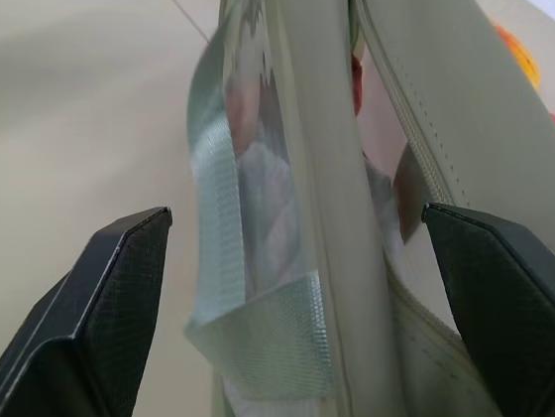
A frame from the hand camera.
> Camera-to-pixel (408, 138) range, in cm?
10.7
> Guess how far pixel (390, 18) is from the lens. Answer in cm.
11.3
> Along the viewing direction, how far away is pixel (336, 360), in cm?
7.9
